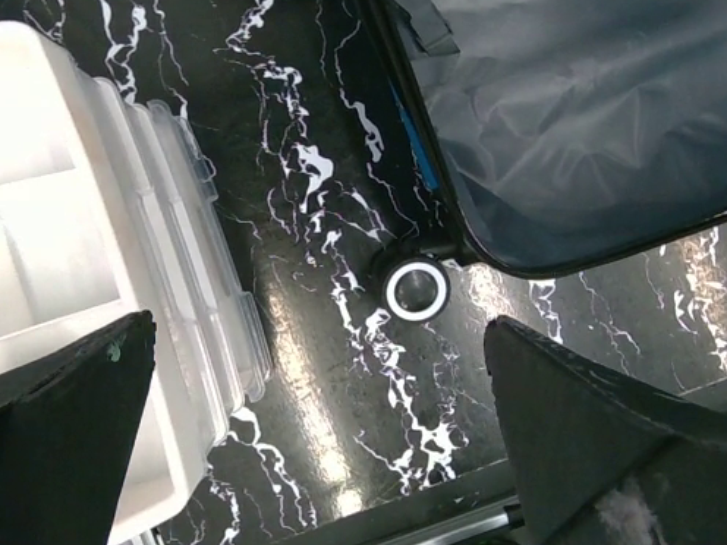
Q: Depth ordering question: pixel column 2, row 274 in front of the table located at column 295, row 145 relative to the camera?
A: yes
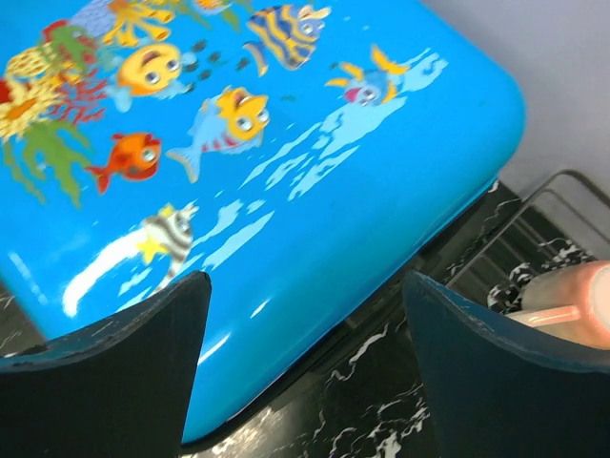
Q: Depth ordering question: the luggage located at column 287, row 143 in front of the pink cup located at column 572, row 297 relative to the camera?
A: yes
